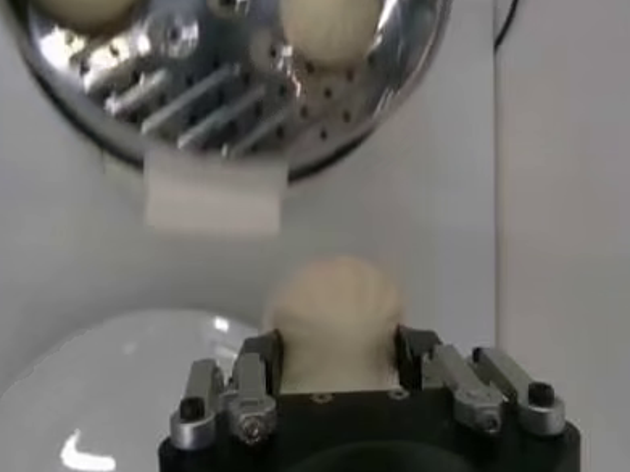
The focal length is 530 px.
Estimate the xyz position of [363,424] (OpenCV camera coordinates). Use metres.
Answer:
(0.014, 0.054, 0.153)

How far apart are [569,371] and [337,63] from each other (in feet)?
1.465

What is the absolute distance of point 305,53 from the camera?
38.9cm

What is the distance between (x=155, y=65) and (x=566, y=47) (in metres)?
0.536

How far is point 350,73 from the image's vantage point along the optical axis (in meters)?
0.409

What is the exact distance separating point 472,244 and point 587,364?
19.7 cm

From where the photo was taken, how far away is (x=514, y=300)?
0.598 meters

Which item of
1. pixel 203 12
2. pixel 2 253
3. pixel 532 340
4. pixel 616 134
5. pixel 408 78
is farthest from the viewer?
pixel 616 134

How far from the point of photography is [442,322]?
0.572 meters

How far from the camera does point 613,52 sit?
2.261 ft

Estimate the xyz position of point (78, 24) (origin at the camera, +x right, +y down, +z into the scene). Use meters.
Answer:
(-0.160, -0.142, 0.352)

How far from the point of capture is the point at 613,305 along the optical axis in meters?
0.636

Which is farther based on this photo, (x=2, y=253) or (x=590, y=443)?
(x=590, y=443)

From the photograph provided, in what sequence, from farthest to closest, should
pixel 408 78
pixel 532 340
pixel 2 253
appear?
pixel 532 340 > pixel 2 253 > pixel 408 78

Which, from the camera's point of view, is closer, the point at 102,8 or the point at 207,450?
the point at 207,450

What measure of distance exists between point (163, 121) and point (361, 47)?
0.155 metres

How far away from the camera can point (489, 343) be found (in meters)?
0.583

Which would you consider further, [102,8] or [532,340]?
[532,340]

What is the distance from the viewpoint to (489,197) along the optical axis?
61.3 centimetres

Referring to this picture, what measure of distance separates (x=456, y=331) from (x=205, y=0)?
0.408 m

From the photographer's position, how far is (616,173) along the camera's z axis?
665mm

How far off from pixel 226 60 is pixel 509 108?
384mm

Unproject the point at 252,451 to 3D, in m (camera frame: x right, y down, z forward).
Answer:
(-0.017, 0.058, 0.144)
